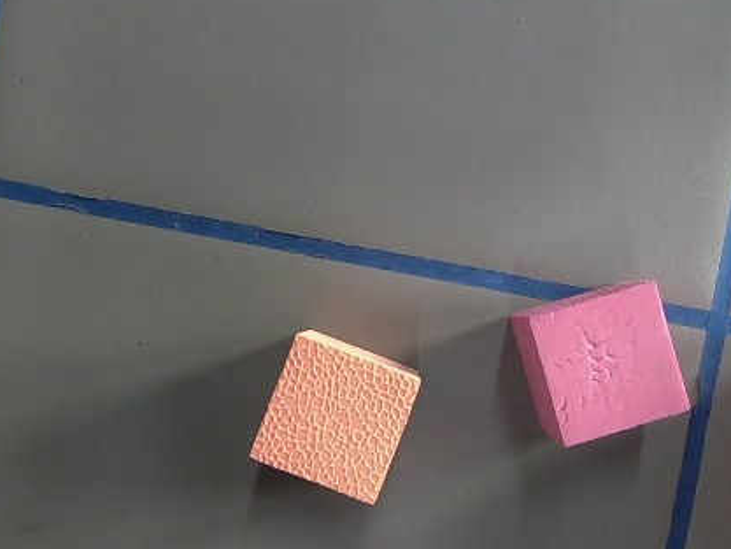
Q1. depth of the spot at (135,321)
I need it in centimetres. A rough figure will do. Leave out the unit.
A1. 42

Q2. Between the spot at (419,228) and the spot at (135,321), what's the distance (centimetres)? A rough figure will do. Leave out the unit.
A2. 15

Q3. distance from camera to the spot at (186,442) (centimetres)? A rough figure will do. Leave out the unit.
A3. 42

